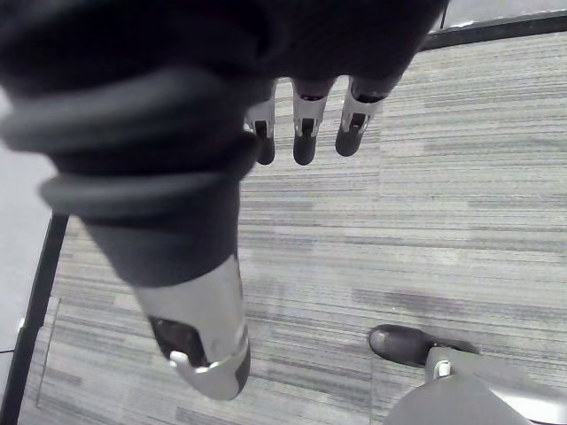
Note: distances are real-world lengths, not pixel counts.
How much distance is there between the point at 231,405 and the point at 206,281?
0.688 metres

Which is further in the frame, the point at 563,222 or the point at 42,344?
the point at 42,344

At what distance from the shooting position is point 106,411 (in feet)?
2.327

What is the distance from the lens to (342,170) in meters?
0.653

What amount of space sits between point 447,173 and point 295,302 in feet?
1.445

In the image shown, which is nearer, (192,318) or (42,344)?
(192,318)

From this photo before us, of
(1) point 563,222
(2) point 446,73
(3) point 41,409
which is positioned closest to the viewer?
(1) point 563,222

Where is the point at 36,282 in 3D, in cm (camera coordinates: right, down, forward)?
(-74.6, 18.6, 82.6)

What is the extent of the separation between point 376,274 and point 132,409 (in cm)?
70.2

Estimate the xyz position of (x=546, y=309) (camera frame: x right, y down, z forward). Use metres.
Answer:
(0.498, 0.159, 0.483)

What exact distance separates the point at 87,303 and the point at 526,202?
3.824 ft

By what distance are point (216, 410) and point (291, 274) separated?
355mm

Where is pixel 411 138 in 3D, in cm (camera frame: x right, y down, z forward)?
(31.4, -19.7, 62.0)

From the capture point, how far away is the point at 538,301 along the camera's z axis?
1.605 feet

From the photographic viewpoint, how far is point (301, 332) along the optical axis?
0.597m

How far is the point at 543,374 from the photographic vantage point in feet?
1.523

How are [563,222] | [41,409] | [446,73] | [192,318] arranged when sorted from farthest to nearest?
[41,409], [446,73], [563,222], [192,318]

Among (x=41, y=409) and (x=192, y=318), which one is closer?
(x=192, y=318)

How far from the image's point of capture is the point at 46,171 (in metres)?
0.850

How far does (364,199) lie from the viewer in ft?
2.035

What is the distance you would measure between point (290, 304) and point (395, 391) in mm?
266

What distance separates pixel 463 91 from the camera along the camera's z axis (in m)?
0.609

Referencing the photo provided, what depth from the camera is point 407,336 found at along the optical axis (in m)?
0.526
